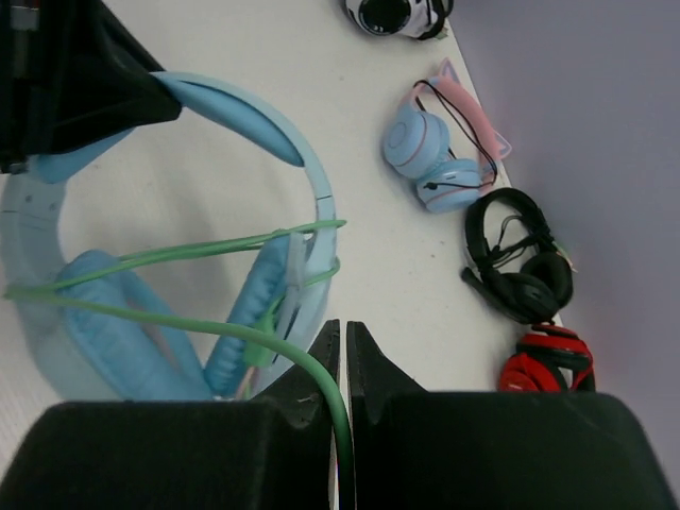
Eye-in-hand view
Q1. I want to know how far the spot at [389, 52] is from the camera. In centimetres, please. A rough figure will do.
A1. 58

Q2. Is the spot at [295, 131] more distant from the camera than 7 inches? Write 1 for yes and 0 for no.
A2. 1

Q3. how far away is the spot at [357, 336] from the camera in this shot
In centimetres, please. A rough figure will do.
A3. 12

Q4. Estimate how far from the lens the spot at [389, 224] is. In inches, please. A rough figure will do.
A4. 21

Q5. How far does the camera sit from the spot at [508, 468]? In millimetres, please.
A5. 30

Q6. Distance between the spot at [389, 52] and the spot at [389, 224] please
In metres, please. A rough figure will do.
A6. 0.25

